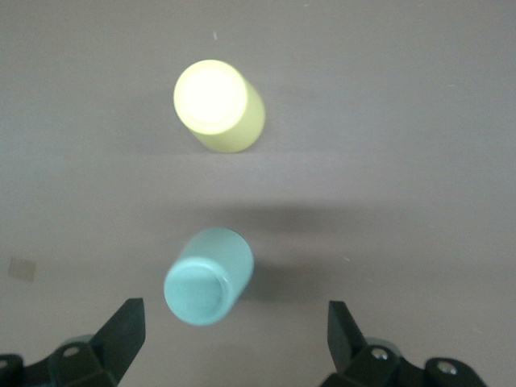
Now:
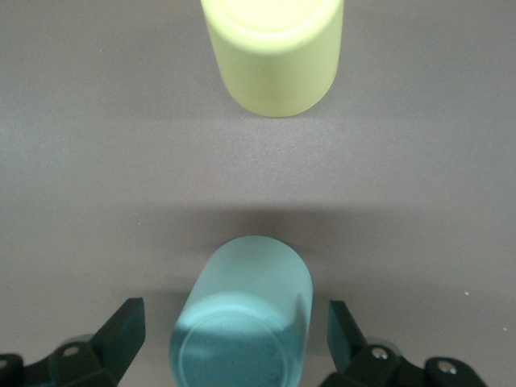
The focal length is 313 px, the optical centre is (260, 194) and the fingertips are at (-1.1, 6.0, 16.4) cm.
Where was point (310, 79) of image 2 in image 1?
[242, 138]
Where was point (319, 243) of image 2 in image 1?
[258, 231]
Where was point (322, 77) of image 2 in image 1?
[250, 135]
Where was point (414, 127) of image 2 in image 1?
[313, 157]
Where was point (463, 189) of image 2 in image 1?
[343, 193]
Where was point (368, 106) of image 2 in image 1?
[284, 144]
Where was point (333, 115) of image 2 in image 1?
[263, 151]
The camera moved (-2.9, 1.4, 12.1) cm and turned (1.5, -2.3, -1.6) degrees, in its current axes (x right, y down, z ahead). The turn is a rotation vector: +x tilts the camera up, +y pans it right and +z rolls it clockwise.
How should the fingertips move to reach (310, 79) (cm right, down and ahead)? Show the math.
Same point in image 1: (242, 138)
Lens distortion: small
Corrected for the turn = (242, 138) rotated by (-1.5, 2.3, 1.6) degrees = (256, 146)
Parallax in y = 146 − 79 = 67 px
Pixels from centre = 146 − 194 = -48 px
Depth = (focal length × move down − pixels from centre × move ahead) / parallax = (313 × 1.4 − (-48) × 12.1) / 67 = (438.2 − (-580.8)) / 67 = 1019 / 67 = 15.2 cm
Right of the camera = (x − centre x) × depth / focal length = (310 − 260) × 15.2 / 313 = 2.4 cm
Down from the camera = (y − centre y) × depth / focal length = (79 − 194) × 15.2 / 313 = -5.6 cm
From the fingertips = (right, down, depth) − fingertips = (2.4, -5.6, 15.2) − (-1.1, 6.0, 16.4) = (3.5, -11.6, -1.2) cm
Between the fingers? no
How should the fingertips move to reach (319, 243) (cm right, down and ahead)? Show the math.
Same point in image 1: (258, 231)
Lens distortion: small
Corrected for the turn = (258, 231) rotated by (-1.5, 2.3, 1.6) degrees = (269, 239)
Parallax in x = 269 − 319 = -50 px
Pixels from centre = 269 − 260 = 9 px
Depth = (focal length × move right − pixels from centre × move ahead) / parallax = (313 × (-2.9) − 9 × 12.1) / (-50) = (-907.7 − 108.9) / (-50) = -1016.6 / (-50) = 20.3 cm
Right of the camera = (x − centre x) × depth / focal length = (319 − 260) × 20.3 / 313 = 3.8 cm
Down from the camera = (y − centre y) × depth / focal length = (243 − 194) × 20.3 / 313 = 3.2 cm
From the fingertips = (right, down, depth) − fingertips = (3.8, 3.2, 20.3) − (-1.1, 6.0, 16.4) = (4.9, -2.8, 3.9) cm
Between the fingers? no
